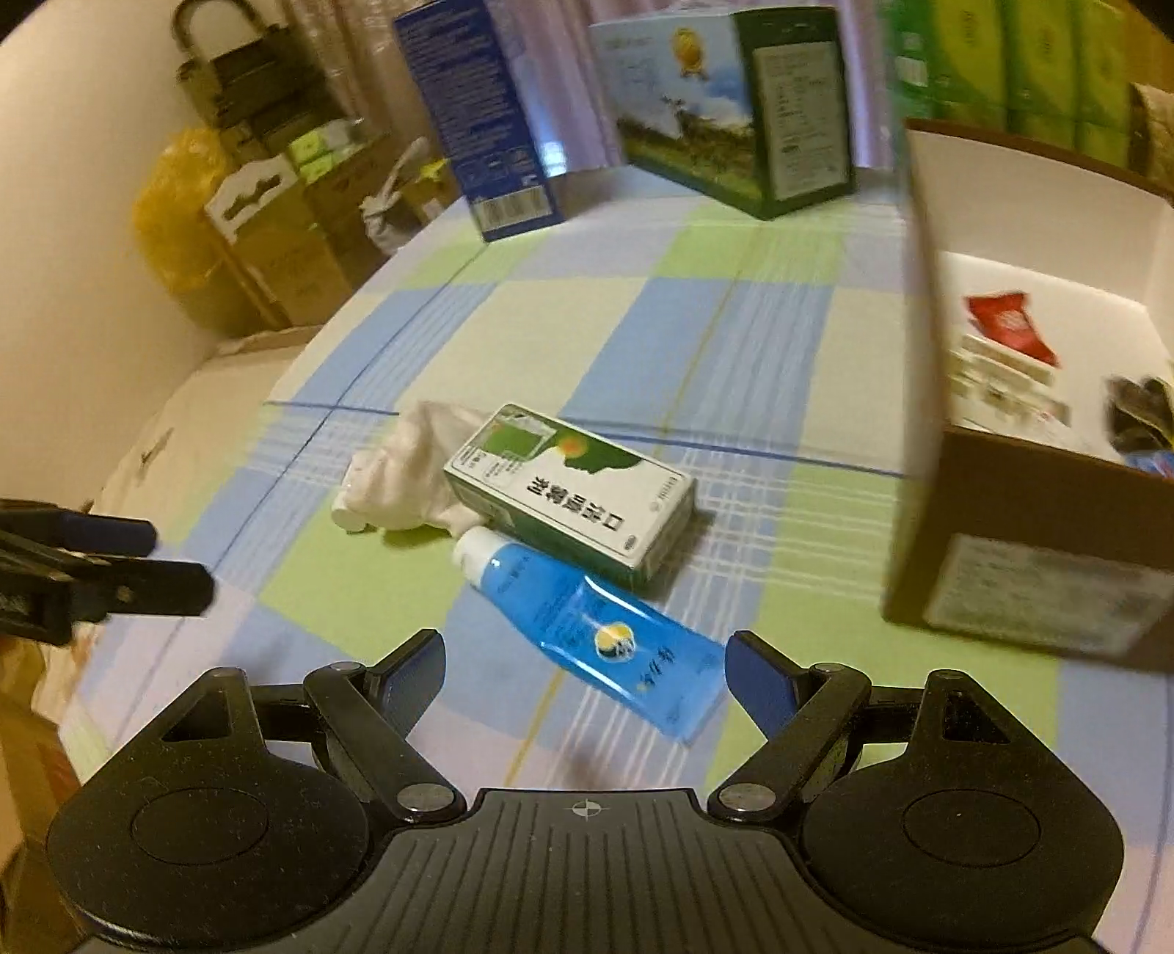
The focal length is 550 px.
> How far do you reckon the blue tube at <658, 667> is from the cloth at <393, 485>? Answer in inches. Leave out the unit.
6.5
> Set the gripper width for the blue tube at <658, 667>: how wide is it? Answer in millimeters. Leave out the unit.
42
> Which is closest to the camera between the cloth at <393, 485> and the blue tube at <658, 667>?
blue tube
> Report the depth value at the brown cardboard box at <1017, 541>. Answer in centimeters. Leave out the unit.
13.5
